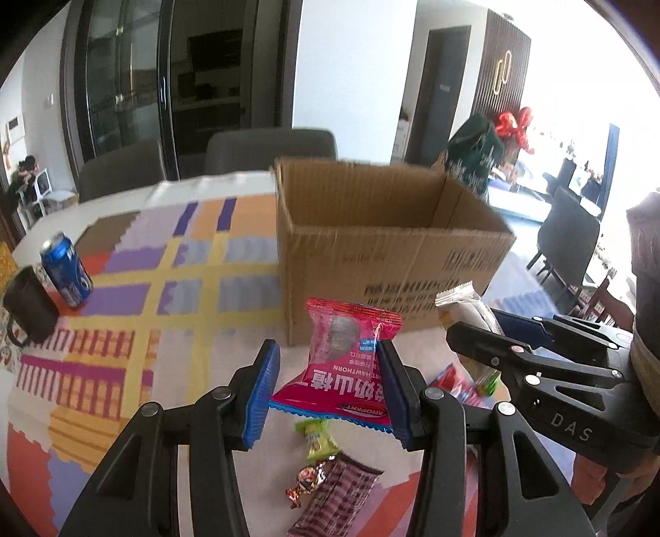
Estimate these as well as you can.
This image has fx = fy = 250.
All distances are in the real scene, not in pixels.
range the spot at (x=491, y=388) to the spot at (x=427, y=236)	18.9 centimetres
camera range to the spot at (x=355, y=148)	130.0 centimetres
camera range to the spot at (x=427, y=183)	30.0 centimetres
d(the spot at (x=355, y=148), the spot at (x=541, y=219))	274.3 centimetres
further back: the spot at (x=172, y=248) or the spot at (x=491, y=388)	the spot at (x=172, y=248)
